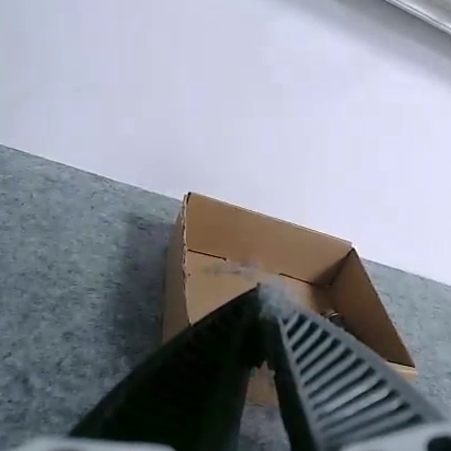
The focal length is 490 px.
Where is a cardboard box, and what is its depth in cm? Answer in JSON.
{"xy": [228, 247], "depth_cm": 39.8}
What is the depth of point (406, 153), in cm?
51.7
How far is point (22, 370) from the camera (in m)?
0.244
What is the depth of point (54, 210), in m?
0.369
